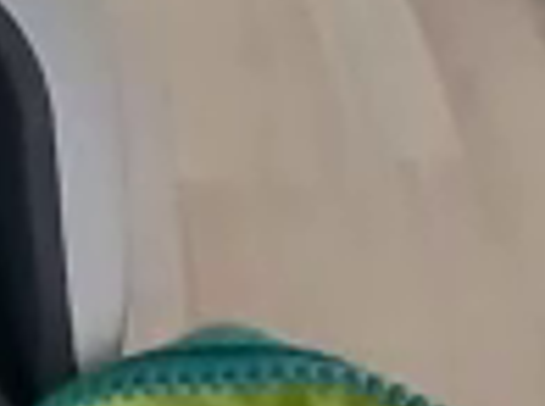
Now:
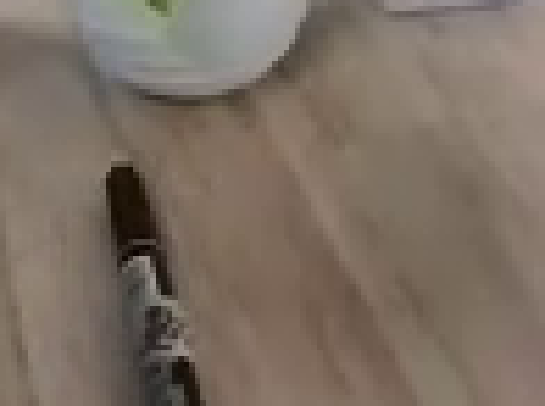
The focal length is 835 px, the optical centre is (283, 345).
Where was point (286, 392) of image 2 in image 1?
out of view
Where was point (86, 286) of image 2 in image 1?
out of view
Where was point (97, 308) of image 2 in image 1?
out of view
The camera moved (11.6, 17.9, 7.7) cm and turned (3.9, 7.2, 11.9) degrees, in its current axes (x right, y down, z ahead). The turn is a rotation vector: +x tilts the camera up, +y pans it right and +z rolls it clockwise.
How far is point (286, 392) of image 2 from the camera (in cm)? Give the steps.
Match in image 1: out of view, so can't triangulate
Estimated depth ~ 15.1 cm
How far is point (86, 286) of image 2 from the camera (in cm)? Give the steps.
Match in image 1: out of view, so can't triangulate
Estimated depth ~ 16.9 cm
